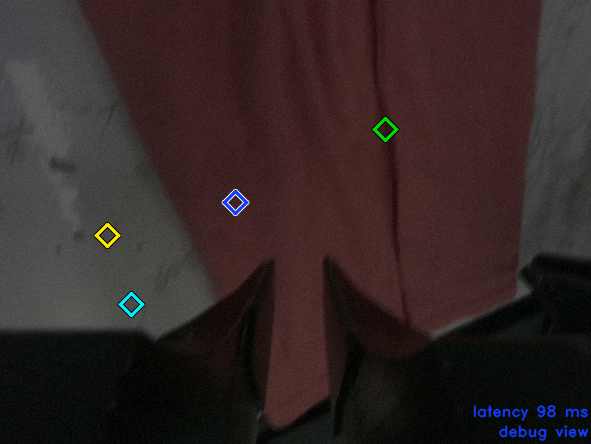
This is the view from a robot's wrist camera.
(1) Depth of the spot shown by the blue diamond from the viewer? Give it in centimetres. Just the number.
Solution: 19.3
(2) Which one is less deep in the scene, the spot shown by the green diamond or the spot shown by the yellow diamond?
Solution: spot shown by the yellow diamond
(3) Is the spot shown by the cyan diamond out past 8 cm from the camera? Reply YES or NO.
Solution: YES
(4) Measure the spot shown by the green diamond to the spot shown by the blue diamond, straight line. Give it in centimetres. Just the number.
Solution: 9.9
